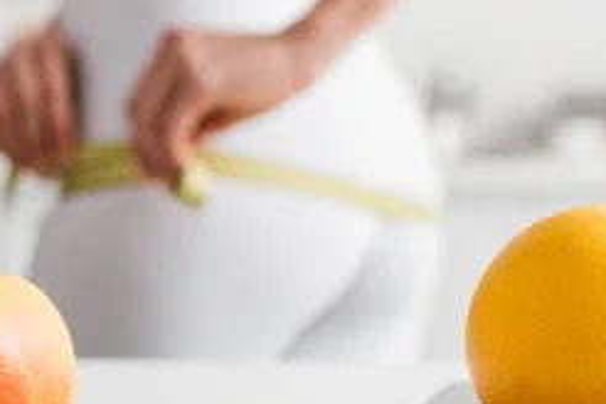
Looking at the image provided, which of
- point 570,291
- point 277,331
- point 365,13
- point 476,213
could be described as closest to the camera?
point 570,291

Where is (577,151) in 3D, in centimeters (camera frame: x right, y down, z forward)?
(55, -10, 307)

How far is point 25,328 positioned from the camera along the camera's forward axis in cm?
49

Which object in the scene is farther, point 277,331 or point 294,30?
point 277,331

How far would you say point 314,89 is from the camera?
1123 mm

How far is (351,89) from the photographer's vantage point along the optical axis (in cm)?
114

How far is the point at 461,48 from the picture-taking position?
3.47m

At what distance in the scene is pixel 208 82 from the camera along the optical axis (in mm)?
920

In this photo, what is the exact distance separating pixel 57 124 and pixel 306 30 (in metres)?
0.27

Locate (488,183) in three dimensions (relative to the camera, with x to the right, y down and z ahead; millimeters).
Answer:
(347, -34, 2839)

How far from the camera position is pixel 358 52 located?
1.16 meters

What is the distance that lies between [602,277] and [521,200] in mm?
2391

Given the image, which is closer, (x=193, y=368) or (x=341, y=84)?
(x=193, y=368)

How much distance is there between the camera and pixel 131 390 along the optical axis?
0.78 metres

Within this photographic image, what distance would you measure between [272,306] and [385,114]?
18 cm

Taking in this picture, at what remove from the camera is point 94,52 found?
1148 millimetres

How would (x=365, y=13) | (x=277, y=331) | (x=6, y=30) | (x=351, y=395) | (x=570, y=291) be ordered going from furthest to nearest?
(x=6, y=30)
(x=277, y=331)
(x=365, y=13)
(x=351, y=395)
(x=570, y=291)

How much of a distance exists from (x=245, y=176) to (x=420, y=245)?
0.54ft

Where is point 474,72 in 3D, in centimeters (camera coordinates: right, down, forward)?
(39, -29, 346)

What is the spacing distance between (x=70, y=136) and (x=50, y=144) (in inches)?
0.6

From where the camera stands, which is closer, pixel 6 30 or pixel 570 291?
pixel 570 291

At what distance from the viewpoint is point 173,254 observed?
1.09 m

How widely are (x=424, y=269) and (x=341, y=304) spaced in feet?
0.24
